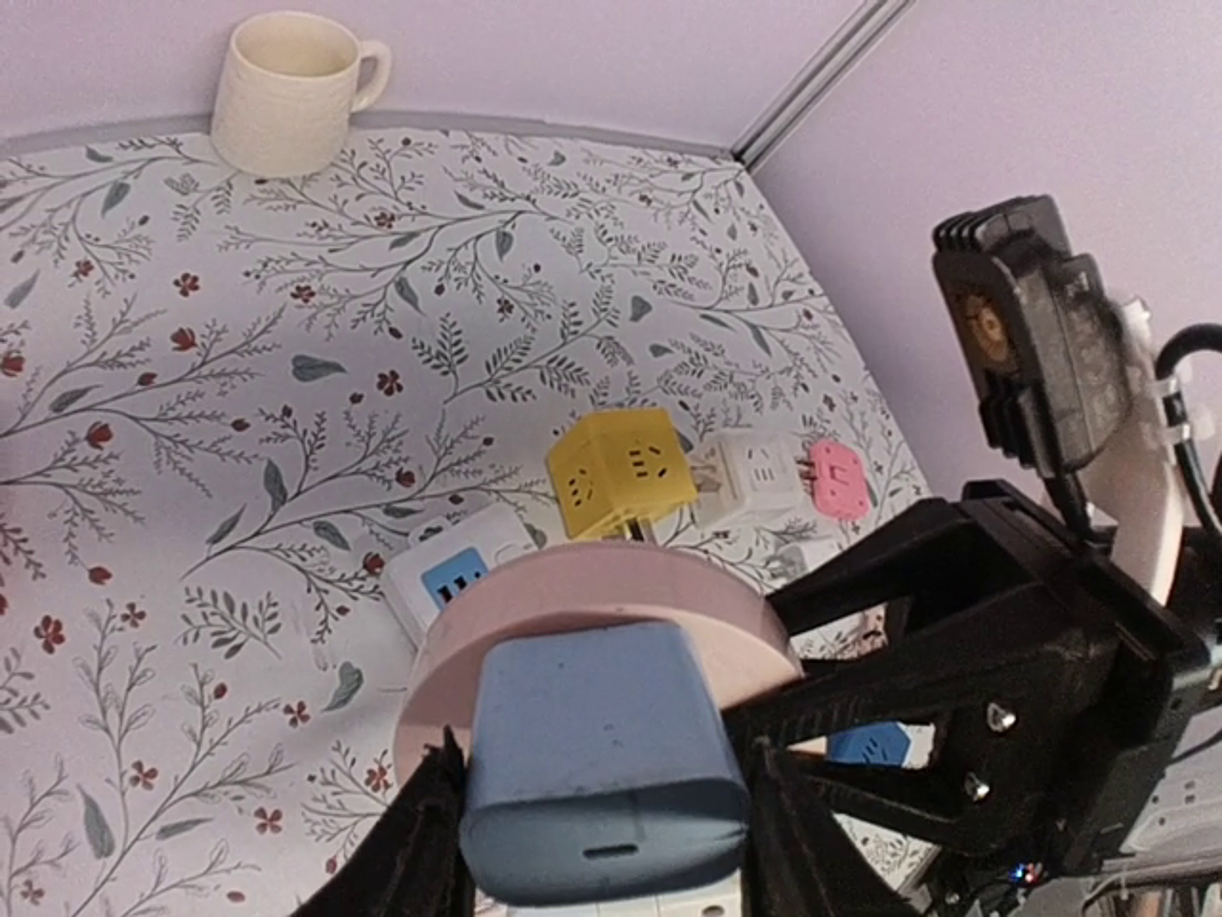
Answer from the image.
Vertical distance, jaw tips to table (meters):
0.236
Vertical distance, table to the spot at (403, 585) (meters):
0.029
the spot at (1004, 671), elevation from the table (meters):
0.269
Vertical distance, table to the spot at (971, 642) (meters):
0.263
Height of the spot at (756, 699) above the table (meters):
0.227
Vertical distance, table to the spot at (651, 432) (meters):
0.059
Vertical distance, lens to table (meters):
0.330
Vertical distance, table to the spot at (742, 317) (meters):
0.000
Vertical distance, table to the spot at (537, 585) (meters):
0.212
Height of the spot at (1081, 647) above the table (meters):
0.283
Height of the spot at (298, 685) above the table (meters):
0.000
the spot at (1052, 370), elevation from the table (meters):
0.298
